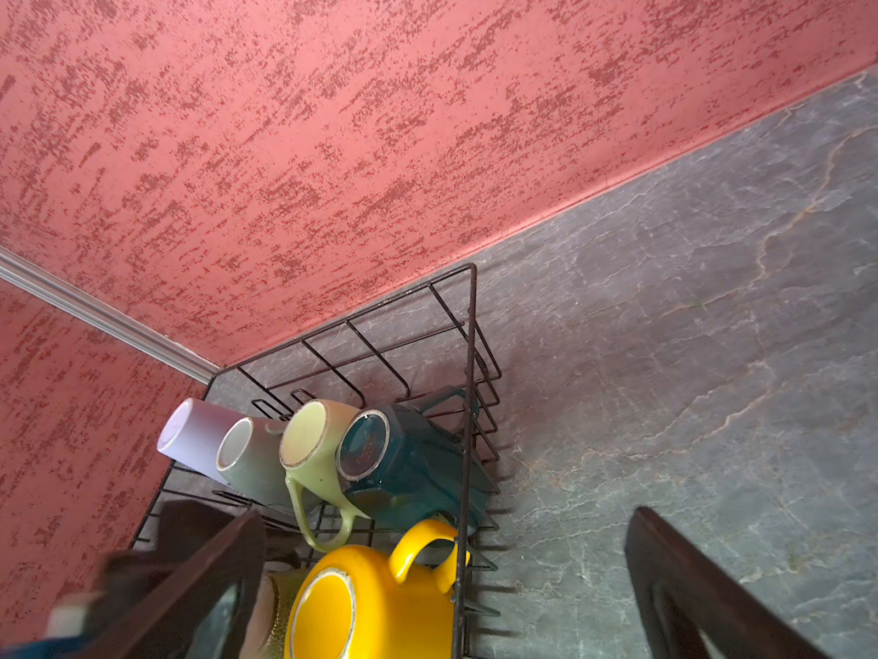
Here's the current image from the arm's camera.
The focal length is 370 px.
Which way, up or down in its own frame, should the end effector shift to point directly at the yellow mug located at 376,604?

down

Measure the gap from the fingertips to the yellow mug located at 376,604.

6.2 inches

